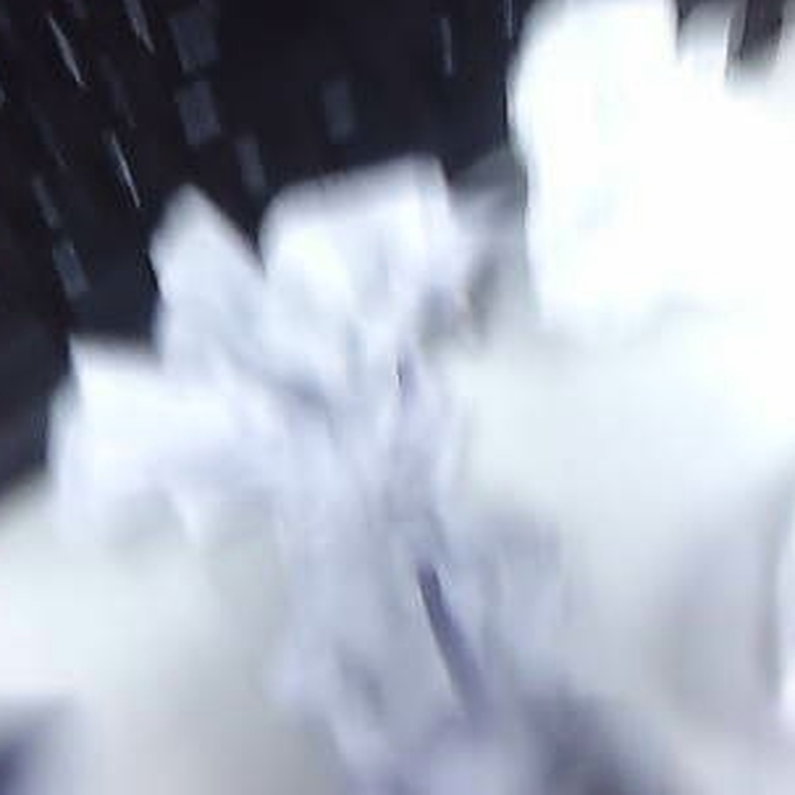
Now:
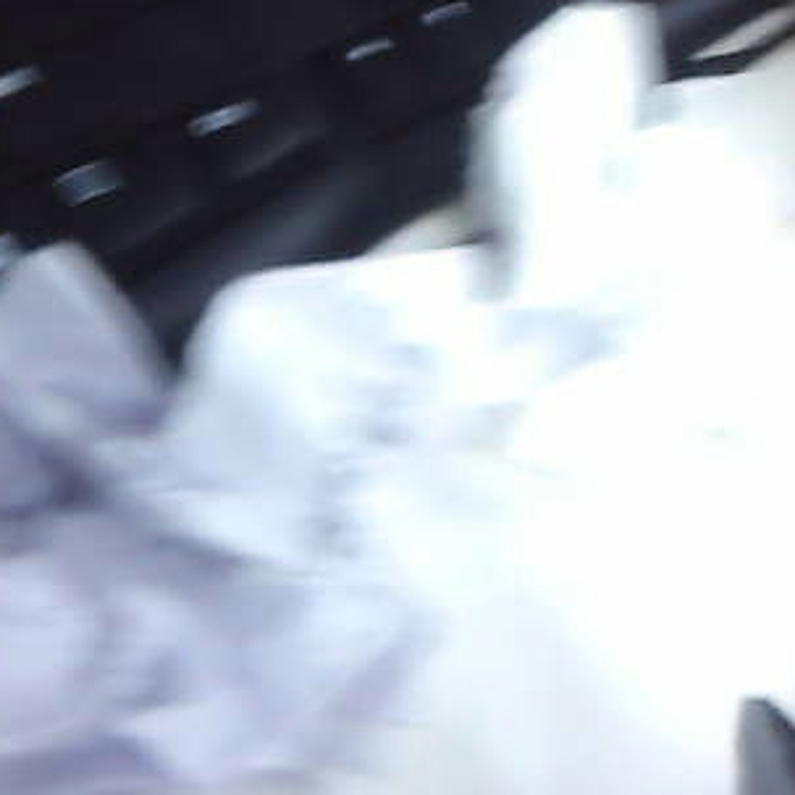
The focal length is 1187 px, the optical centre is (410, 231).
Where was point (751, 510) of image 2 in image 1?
[741, 352]
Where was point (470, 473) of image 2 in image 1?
[513, 333]
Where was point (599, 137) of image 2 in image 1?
[605, 87]
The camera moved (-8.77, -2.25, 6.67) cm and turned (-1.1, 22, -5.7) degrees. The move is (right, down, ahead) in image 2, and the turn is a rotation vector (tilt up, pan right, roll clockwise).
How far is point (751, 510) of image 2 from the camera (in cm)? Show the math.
Match in image 1: (741, 352)
Lens distortion: small
Corrected for the turn = (741, 352) rotated by (1.1, -22, 5.7) degrees = (265, 334)
Parallax in x = 265 − 751 = -486 px
Pixels from centre = 265 − 410 = -145 px
Depth = (focal length × move right − pixels from centre × move ahead) / parallax = (1187 × (-8.77) − (-145) × 6.67) / (-486) = (-10409.99 − (-967.15)) / (-486) = -9442.84 / (-486) = 19.4 cm
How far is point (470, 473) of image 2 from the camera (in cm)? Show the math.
Match in image 1: (513, 333)
Lens distortion: small
Corrected for the turn = (513, 333) rotated by (1.1, -22, 5.7) degrees = (37, 300)
Parallax in x = 37 − 470 = -433 px
Pixels from centre = 37 − 410 = -373 px
Depth = (focal length × move right − pixels from centre × move ahead) / parallax = (1187 × (-8.77) − (-373) × 6.67) / (-433) = (-10409.99 − (-2487.91)) / (-433) = -7922.08 / (-433) = 18.3 cm
